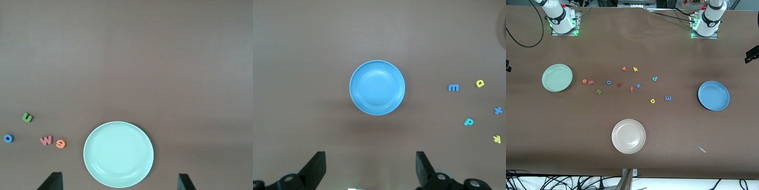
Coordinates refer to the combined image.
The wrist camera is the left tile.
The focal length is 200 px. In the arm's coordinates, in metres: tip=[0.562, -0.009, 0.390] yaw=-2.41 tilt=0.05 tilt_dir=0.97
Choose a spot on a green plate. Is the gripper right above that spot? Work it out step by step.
Green plate: pixel (118, 154)
Going straight down, the gripper lands at: (136, 110)
Error right in the image ≈ -0.055 m
Error up in the image ≈ -0.130 m
Image right, in the arm's axes = (cos(yaw), sin(yaw)) = (cos(-2.41), sin(-2.41)) = (-0.744, -0.668)
Image up, in the arm's axes = (-sin(yaw), cos(yaw)) = (0.668, -0.744)
Move = error right × image right + error up × image up = -0.055 × (-0.744, -0.668) + (-0.130) × (0.668, -0.744) = (-0.046, 0.133) m
Target = tip + move = (0.562, -0.009) + (-0.046, 0.133) = (0.516, 0.124) m
Length of the move = √((-0.046)² + 0.133²) = 0.141 m
Lined up (within 0.02 m)? 0.141 ≥ 0.02, so no
